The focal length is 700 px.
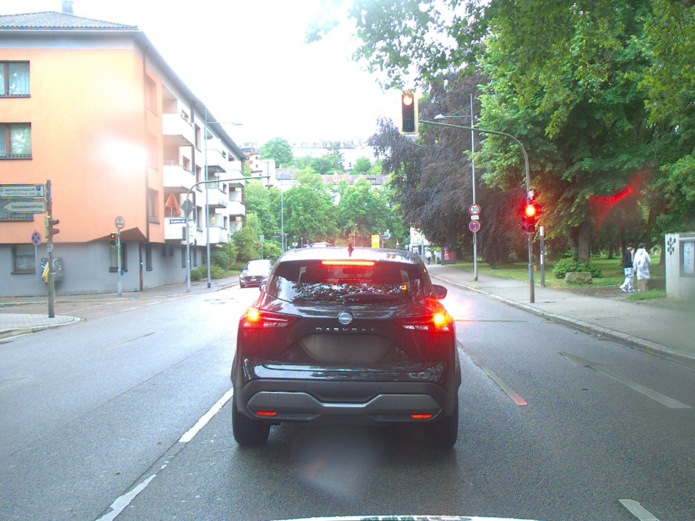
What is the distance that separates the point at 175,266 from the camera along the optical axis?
4382 cm

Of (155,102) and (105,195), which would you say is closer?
(105,195)

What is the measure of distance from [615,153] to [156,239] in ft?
76.9

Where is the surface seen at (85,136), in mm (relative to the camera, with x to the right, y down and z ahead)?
(-12369, -5610, 33748)

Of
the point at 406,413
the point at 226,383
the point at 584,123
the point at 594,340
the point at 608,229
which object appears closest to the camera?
the point at 406,413

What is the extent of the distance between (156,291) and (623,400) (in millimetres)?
31159

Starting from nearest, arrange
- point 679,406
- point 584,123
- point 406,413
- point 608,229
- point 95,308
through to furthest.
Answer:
1. point 406,413
2. point 679,406
3. point 95,308
4. point 584,123
5. point 608,229

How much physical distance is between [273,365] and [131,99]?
31365 millimetres

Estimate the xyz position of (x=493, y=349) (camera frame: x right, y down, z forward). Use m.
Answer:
(2.54, 1.47, 12.09)

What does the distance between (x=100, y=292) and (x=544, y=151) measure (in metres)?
22.0

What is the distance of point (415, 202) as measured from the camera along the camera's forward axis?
5916 centimetres

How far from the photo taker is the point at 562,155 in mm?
33045

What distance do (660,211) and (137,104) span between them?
2496cm

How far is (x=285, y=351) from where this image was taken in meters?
5.08

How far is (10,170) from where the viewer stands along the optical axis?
33686mm

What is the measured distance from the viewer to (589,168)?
3118 cm

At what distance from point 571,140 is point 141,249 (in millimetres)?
21678

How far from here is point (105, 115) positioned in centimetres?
3381

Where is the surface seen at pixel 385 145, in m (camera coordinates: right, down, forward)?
(3.42, -9.95, 63.43)

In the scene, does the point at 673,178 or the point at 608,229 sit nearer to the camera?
the point at 673,178

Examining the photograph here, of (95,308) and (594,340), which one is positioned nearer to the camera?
(594,340)

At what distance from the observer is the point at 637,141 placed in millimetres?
36759

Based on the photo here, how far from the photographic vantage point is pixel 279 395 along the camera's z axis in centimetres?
505
